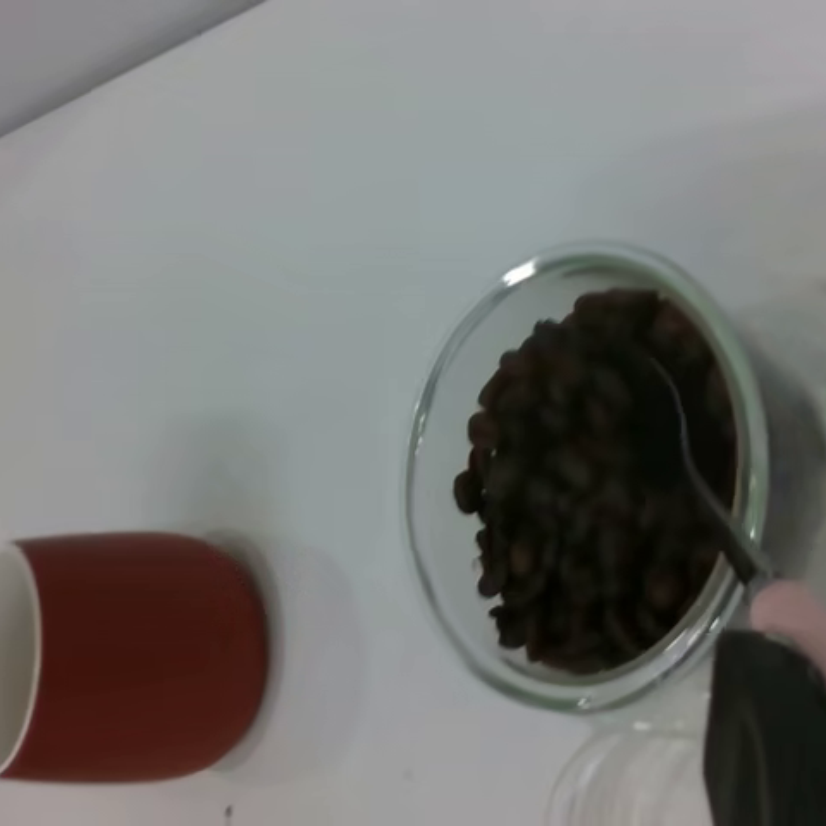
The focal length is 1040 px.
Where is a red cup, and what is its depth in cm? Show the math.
Location: (114, 653)
Edges: (112, 534), (112, 780)
Span in pixels = 780 - 534 = 246 px
Real span ≈ 8.5 cm
Distance from the camera = focal length × real span / span in pixels = 1040 × 8.5 / 246 = 35.9 cm
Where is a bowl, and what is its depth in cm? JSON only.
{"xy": [443, 431], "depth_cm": 23.9}
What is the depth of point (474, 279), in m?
0.336
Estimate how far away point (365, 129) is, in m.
0.392
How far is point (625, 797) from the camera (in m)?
0.270
